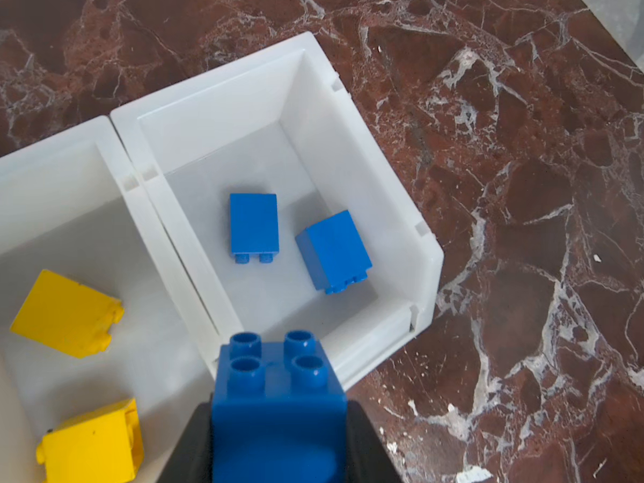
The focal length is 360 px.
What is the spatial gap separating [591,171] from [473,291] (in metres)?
0.173

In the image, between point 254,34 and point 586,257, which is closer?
point 254,34

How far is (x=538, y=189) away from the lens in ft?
1.107

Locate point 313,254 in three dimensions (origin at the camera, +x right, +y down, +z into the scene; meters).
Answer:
(-0.007, 0.007, 0.235)

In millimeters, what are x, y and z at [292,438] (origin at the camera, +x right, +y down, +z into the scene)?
(-7, 39, 81)

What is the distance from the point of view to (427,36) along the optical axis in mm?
334

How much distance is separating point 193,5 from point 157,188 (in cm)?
18.9

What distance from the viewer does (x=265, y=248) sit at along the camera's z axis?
0.234 m

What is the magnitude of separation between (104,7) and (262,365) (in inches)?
11.55

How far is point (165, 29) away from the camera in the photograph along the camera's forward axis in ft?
0.851

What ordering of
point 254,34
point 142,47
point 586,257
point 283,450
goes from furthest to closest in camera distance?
point 586,257 > point 254,34 > point 142,47 > point 283,450

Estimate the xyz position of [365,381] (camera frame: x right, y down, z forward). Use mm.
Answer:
(28, 89, 261)

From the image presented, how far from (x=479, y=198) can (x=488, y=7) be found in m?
0.189

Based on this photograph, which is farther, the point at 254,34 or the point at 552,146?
the point at 552,146

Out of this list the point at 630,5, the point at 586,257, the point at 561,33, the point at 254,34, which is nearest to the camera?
the point at 254,34

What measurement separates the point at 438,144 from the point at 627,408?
0.241 metres

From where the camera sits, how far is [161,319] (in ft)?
0.732

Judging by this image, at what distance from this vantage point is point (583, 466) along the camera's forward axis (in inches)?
11.81

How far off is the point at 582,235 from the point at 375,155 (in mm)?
241

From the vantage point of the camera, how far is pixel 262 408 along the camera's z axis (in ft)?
0.259

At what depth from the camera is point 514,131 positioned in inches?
13.47

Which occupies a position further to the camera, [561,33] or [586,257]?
[561,33]

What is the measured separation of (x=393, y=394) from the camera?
0.265 meters
